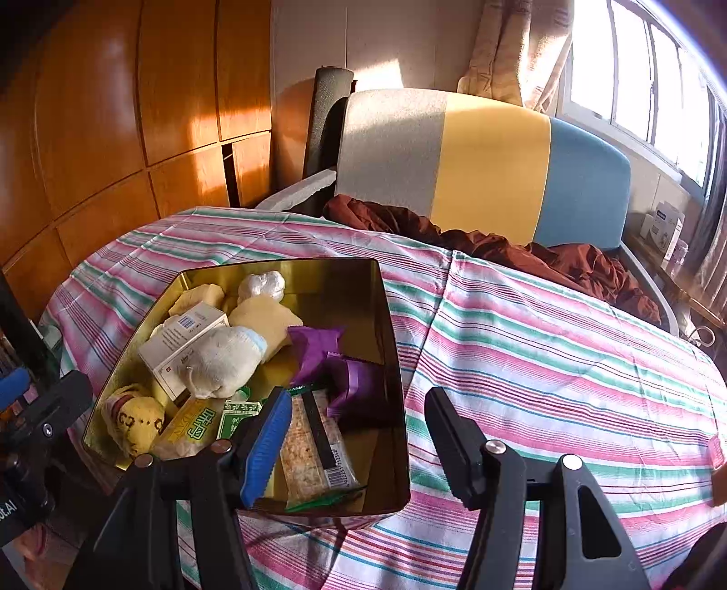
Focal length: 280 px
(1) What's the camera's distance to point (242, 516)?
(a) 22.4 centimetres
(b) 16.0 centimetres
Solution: (b)
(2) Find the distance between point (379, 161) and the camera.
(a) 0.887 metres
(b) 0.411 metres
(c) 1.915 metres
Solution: (a)
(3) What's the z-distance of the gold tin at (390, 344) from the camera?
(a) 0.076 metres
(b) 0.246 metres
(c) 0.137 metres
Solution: (b)
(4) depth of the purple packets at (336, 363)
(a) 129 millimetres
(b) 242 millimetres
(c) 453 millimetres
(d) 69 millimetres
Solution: (b)
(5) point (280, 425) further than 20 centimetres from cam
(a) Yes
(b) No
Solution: (b)
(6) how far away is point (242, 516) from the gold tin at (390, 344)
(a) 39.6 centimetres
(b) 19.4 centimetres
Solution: (b)
